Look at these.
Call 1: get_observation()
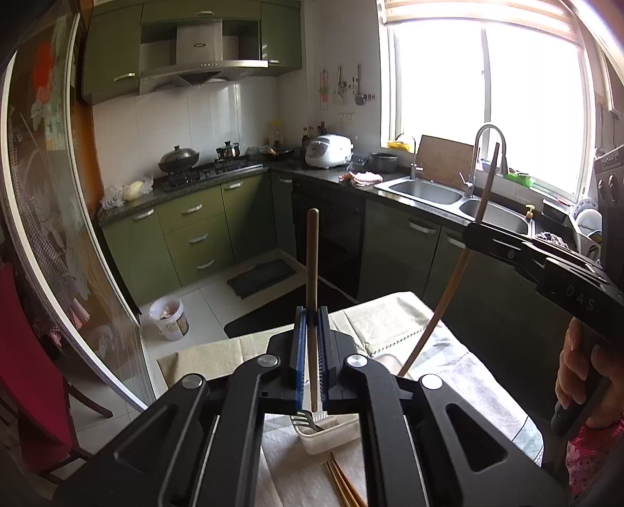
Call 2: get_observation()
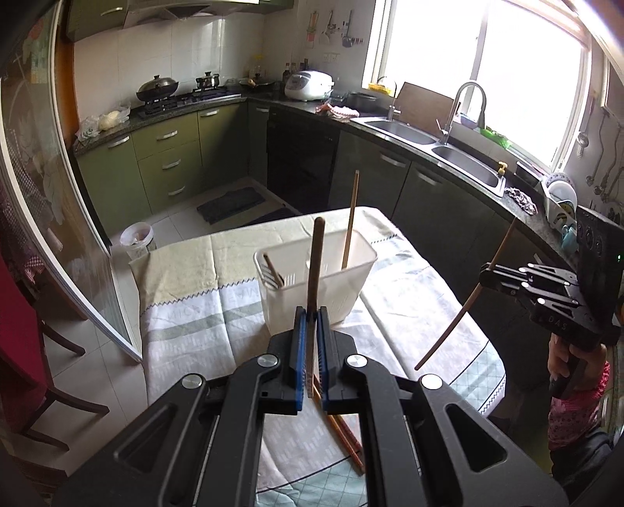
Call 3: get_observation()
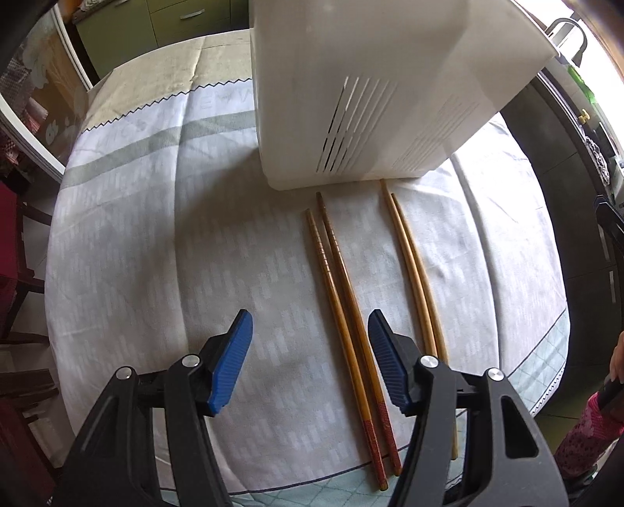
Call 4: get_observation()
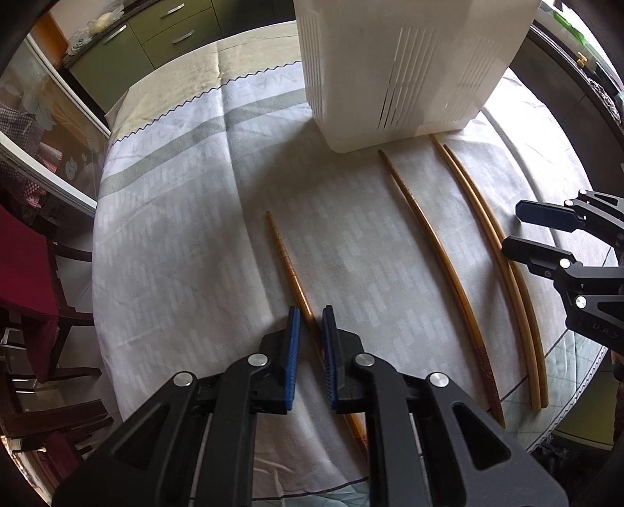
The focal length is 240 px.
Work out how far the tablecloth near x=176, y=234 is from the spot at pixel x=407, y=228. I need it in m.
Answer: 0.15
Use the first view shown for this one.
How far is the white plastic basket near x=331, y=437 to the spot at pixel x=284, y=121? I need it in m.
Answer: 2.34
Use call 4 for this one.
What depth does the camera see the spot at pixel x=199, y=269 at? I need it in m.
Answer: 0.14
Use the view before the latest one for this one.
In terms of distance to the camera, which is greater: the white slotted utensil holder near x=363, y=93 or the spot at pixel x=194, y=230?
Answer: spot at pixel x=194, y=230
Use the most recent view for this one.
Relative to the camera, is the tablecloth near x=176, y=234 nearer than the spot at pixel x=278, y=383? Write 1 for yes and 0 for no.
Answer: 0
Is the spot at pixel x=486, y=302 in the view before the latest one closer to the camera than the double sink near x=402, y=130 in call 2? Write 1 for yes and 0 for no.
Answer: 1
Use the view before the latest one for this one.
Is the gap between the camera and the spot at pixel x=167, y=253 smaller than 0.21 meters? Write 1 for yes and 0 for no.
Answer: 1
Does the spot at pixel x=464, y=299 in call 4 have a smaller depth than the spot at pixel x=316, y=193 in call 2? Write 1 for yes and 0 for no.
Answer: 1
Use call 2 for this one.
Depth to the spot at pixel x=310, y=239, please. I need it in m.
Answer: 0.30
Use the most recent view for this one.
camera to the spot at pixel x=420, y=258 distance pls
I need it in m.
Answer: 0.13
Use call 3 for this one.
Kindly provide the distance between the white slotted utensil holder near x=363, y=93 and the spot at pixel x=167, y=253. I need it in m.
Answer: 0.14
